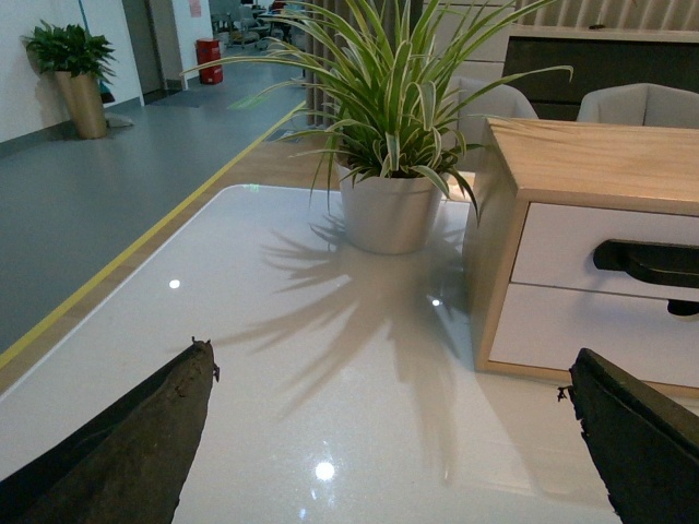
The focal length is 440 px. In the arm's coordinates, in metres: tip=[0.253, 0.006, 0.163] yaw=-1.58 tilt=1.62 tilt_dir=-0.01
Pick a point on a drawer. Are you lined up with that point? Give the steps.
Drawer: at (557, 245)
Going straight down, the gripper lands: below the image
Error right in the image ≈ 0.172 m
Error up in the image ≈ 0.258 m
Image right, in the arm's axes = (cos(yaw), sin(yaw)) = (cos(-1.58), sin(-1.58)) = (-0.009, -1.000)
Image up, in the arm's axes = (-sin(yaw), cos(yaw)) = (1.000, -0.009)
Move = error right * image right + error up * image up = 0.172 * (-0.009, -1.000) + 0.258 * (1.000, -0.009) = (0.256, -0.174) m
New position = tip + move = (0.253, 0.006) + (0.256, -0.174) = (0.509, -0.168) m
Distance to move = sqrt(0.256^2 + (-0.174)^2) = 0.310 m
Lined up (within 0.02 m)? 0.310 >= 0.02, so no
